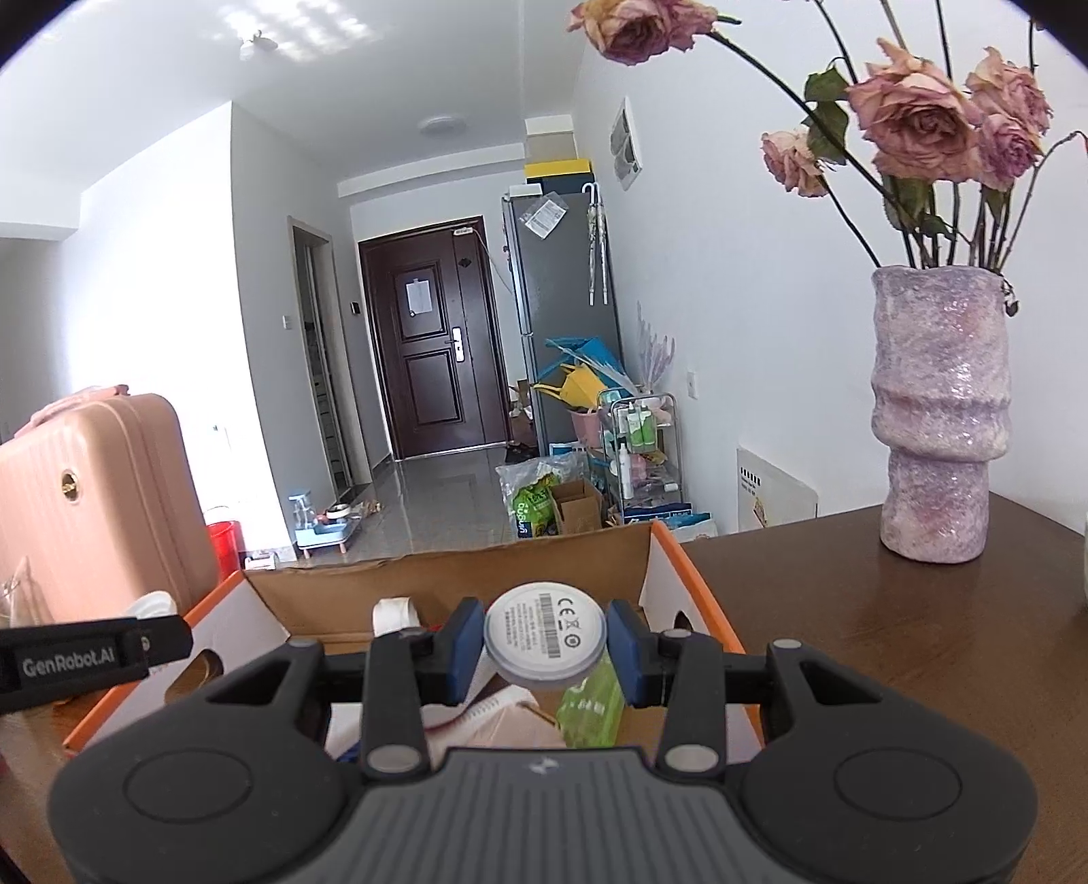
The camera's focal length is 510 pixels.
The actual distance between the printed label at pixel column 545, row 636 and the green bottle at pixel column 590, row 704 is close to 4.9 inches.
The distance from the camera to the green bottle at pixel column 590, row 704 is 9.0 inches.
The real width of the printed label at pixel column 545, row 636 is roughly 0.8 inches.
